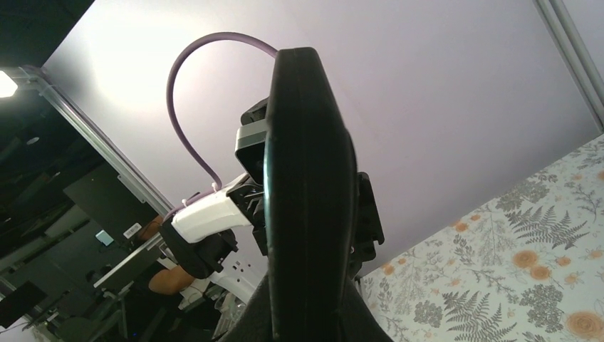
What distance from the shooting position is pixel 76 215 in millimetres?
3697

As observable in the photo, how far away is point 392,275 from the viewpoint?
754 mm

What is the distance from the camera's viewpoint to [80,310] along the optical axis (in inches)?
123.19

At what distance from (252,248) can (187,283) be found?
2.303 feet

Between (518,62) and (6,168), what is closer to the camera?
(518,62)

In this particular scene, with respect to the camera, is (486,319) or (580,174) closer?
(486,319)

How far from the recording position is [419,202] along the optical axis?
0.81 m

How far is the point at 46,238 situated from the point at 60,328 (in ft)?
4.14

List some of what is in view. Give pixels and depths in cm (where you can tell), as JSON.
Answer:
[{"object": "purple cable", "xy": [170, 92]}, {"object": "case", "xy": [306, 142], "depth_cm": 4.7}]

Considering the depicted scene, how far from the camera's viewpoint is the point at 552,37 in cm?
66.5

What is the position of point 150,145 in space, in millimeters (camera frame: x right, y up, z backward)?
(-405, 74, -808)

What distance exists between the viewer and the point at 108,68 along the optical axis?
29.32 inches

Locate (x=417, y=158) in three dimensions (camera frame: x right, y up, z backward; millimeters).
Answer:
(287, 38, -772)

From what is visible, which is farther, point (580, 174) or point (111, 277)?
point (111, 277)

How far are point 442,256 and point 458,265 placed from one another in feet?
0.17

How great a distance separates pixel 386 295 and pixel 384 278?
5.8 centimetres

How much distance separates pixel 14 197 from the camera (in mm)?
3613

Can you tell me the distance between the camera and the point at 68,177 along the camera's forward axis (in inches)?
153.41
